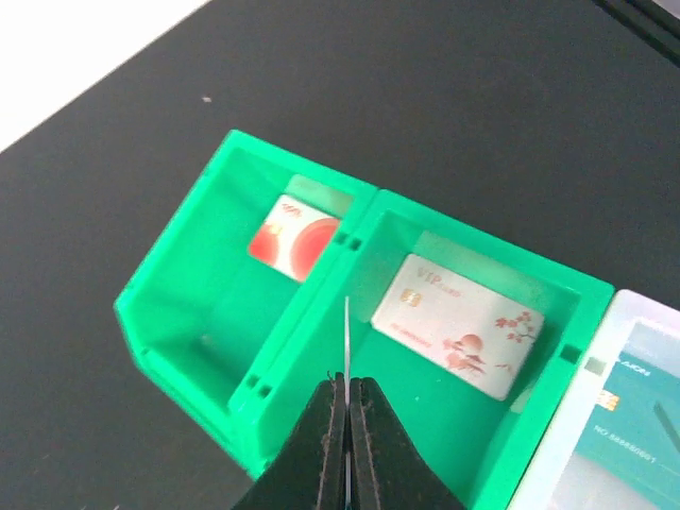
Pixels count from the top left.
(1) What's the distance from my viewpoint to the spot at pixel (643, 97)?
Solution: 10.8 in.
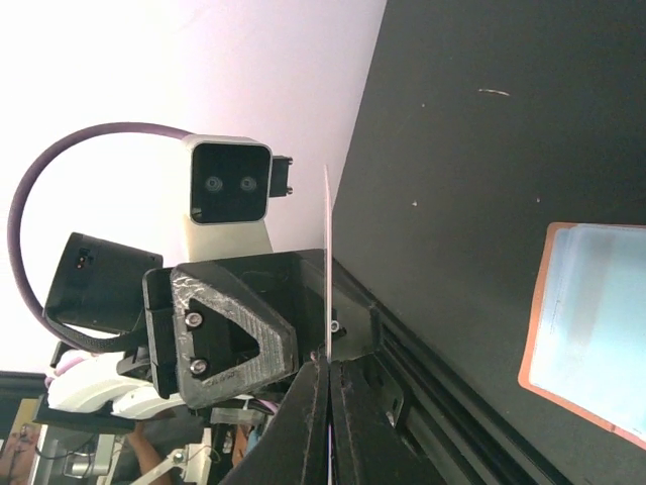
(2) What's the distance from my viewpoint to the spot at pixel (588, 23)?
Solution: 9.8 in.
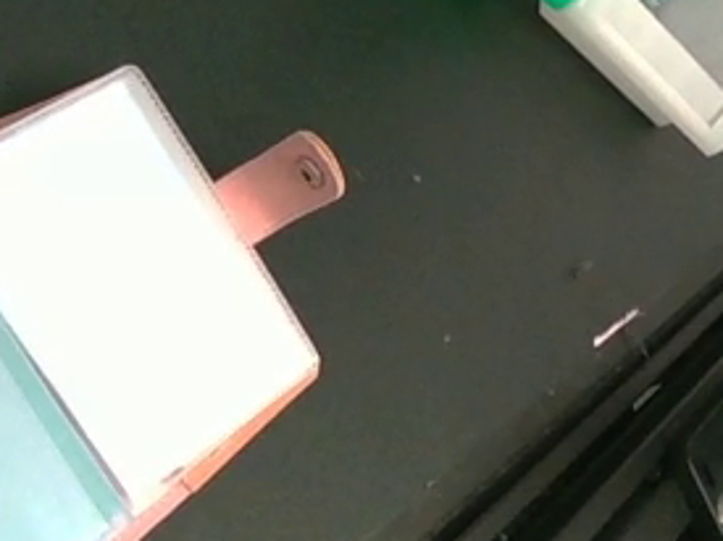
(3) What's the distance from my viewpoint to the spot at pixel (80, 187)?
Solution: 10.3 in.
